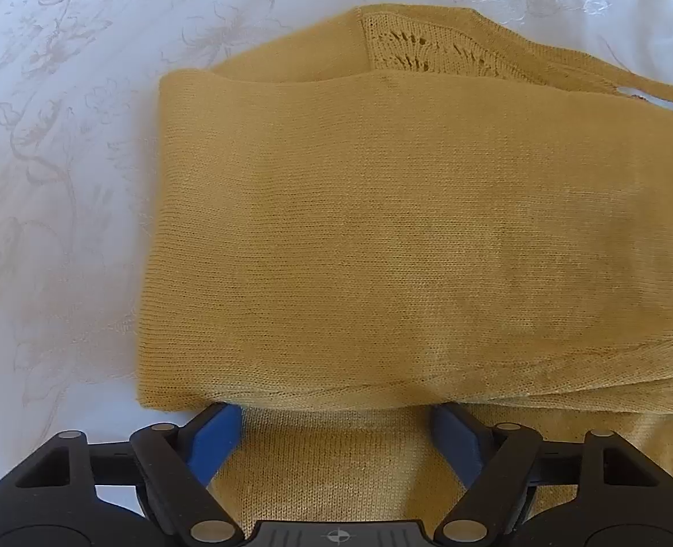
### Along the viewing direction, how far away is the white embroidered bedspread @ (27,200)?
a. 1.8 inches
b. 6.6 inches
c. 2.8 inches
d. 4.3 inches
b. 6.6 inches

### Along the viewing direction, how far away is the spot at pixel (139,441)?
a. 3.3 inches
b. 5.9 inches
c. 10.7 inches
a. 3.3 inches

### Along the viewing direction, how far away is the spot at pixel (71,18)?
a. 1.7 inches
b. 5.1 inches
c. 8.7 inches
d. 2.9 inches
c. 8.7 inches

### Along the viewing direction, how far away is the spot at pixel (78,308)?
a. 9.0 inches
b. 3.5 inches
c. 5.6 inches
c. 5.6 inches

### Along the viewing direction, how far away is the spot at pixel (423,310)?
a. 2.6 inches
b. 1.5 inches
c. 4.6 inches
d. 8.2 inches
c. 4.6 inches

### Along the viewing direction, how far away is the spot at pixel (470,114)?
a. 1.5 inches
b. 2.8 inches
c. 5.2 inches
c. 5.2 inches

